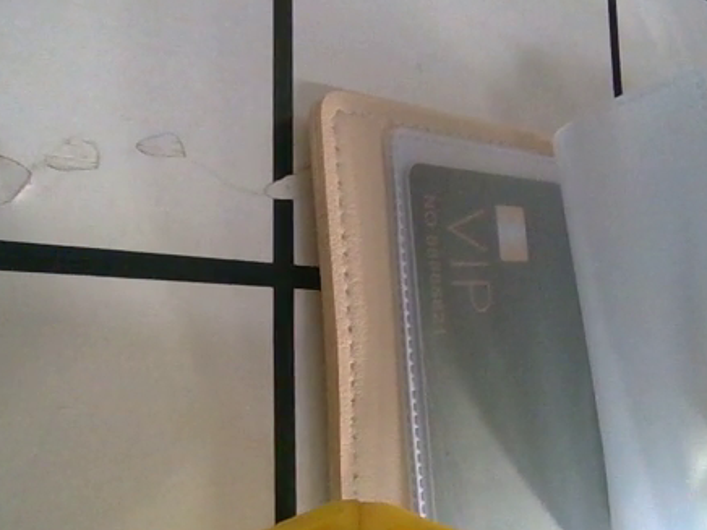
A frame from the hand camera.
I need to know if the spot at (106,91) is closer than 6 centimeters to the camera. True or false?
false
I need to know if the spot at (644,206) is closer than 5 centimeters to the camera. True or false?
false
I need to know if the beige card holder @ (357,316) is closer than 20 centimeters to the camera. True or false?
true
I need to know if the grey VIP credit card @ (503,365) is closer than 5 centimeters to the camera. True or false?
false
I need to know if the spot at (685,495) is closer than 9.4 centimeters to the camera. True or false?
false
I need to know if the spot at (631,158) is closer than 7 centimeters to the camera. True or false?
false
